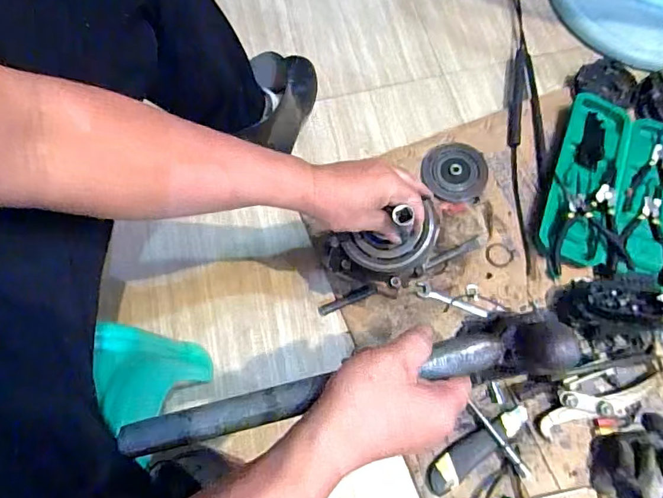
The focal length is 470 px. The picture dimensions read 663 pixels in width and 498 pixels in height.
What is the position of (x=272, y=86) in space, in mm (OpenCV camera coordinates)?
(-90, -246, 721)

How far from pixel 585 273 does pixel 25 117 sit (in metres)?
0.72

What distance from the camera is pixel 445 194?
0.77 meters

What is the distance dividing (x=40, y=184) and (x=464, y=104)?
719 mm

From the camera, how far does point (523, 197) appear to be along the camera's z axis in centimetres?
76.4

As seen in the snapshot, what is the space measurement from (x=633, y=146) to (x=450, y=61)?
0.35m

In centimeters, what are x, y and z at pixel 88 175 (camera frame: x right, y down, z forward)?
(-17.1, -5.1, 33.3)

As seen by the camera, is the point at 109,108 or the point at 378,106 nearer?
the point at 109,108

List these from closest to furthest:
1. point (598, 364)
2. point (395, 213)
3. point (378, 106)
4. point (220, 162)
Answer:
point (220, 162), point (395, 213), point (598, 364), point (378, 106)

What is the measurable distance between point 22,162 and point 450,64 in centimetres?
78.0

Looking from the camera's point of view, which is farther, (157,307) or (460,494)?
(157,307)

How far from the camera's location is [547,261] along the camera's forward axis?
70.6 cm

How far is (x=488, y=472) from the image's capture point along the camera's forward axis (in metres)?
0.61

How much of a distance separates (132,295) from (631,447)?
0.71 metres

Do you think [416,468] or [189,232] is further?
[189,232]

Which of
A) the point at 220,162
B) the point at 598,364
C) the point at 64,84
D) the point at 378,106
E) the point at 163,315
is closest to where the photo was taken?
the point at 64,84

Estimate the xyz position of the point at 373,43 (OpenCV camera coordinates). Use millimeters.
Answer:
(80, -392, 906)

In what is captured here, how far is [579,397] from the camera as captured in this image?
625mm

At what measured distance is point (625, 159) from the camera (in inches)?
30.34

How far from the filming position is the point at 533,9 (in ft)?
3.12

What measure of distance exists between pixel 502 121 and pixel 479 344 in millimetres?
598

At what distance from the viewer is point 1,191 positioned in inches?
12.18

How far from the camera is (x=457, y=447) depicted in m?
0.63
